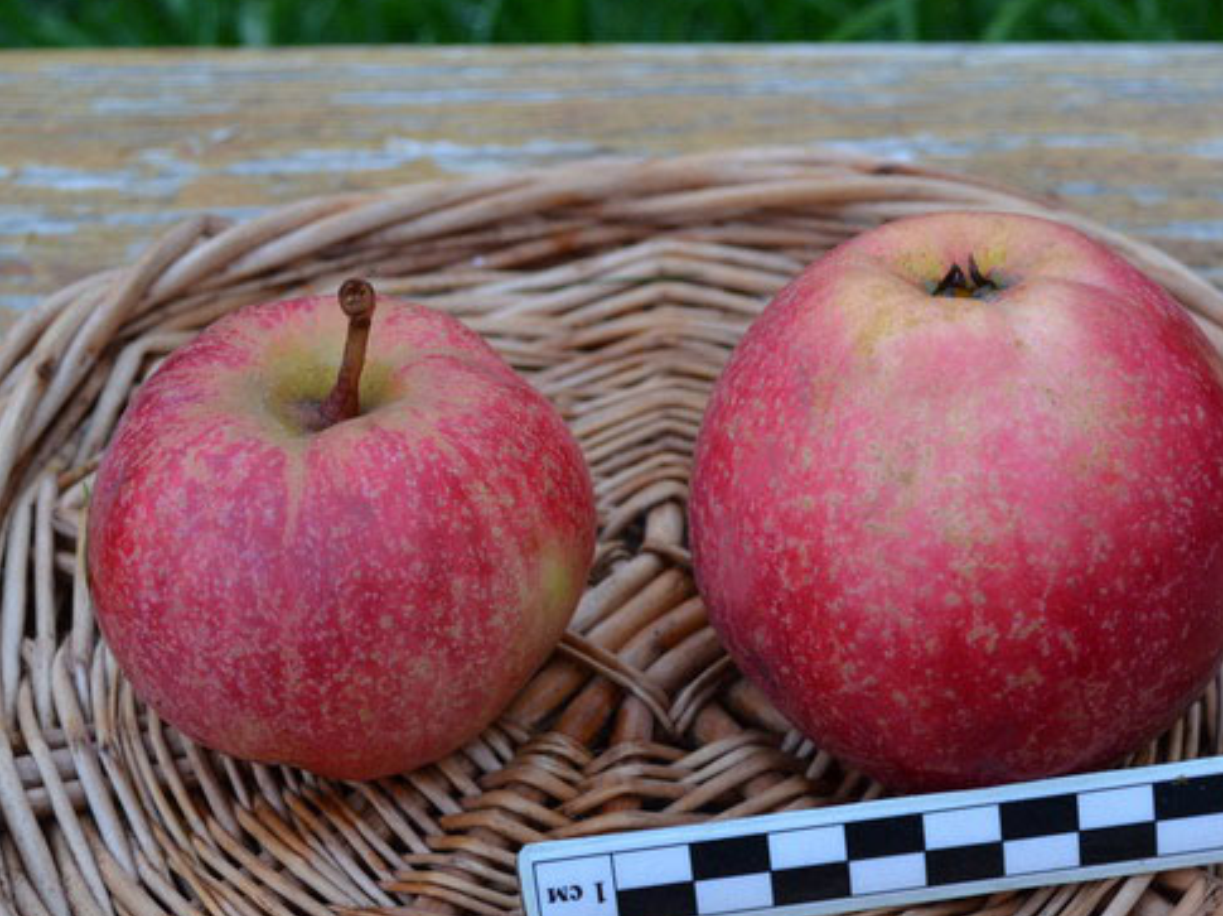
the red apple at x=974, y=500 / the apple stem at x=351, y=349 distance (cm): 8.4
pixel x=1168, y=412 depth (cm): 37.0
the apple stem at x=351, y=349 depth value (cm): 38.2
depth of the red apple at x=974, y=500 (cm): 36.3
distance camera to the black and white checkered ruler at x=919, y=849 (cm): 38.3
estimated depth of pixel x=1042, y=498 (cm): 36.3
